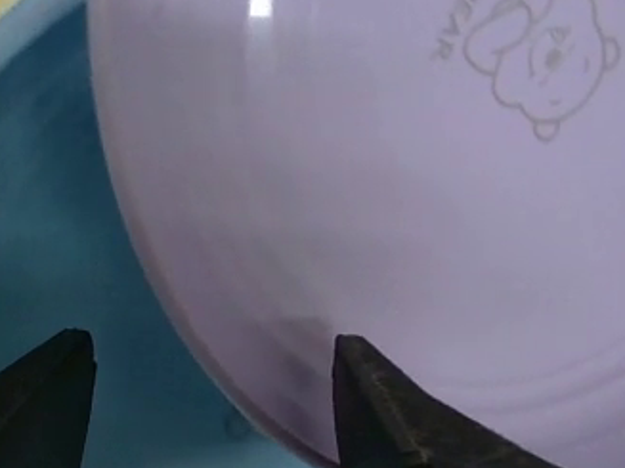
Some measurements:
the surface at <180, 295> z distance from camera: 132 mm
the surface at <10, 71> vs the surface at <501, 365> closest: the surface at <10, 71>
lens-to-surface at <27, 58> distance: 126 mm
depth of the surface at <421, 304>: 166 mm
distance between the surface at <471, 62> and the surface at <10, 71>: 89 mm
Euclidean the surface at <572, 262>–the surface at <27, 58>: 126 mm
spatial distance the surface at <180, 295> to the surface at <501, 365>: 84 mm
